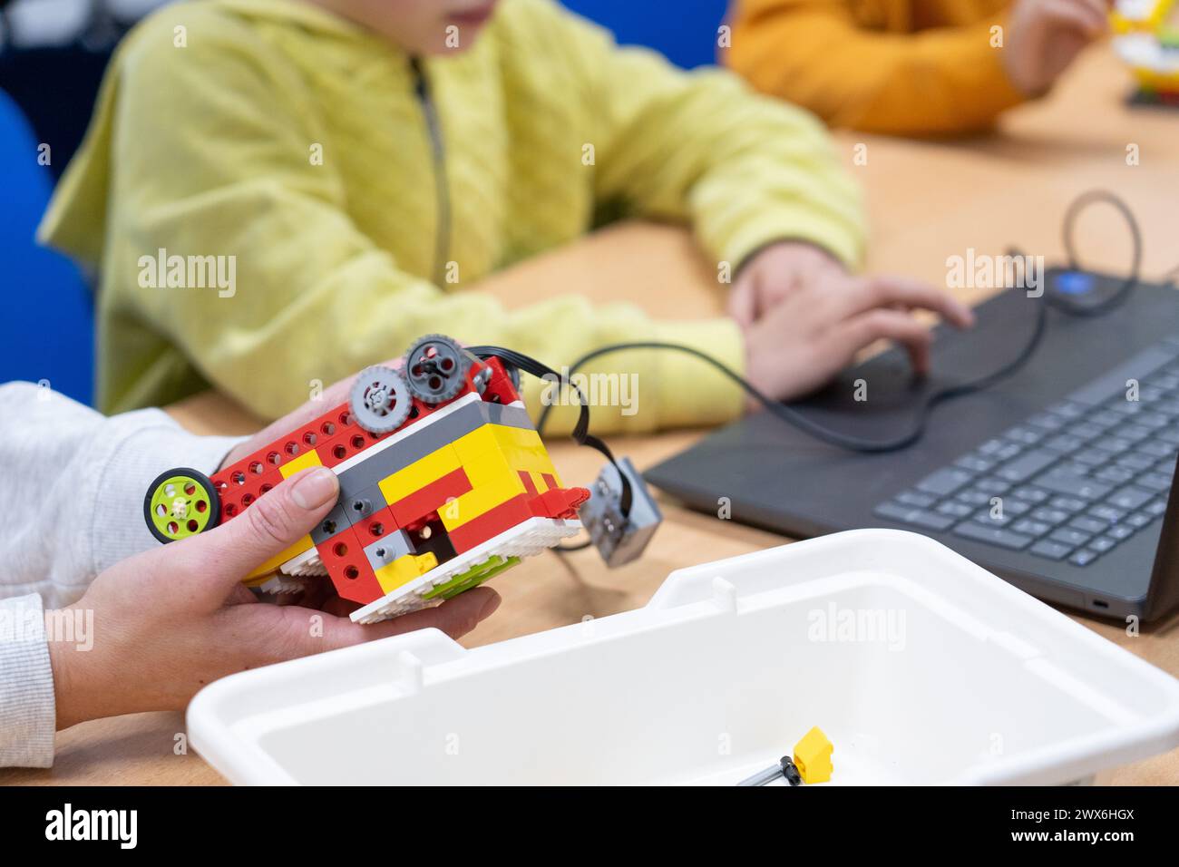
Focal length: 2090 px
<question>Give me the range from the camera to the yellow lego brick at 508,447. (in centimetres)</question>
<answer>80.9</answer>
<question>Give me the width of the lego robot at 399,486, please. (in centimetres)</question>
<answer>9.3</answer>
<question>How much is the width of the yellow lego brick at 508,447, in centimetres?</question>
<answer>1.5</answer>
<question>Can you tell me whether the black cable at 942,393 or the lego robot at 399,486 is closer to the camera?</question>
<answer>lego robot</answer>
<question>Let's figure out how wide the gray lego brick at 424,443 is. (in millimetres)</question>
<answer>9</answer>
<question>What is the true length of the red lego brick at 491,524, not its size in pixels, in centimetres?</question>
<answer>3.3</answer>
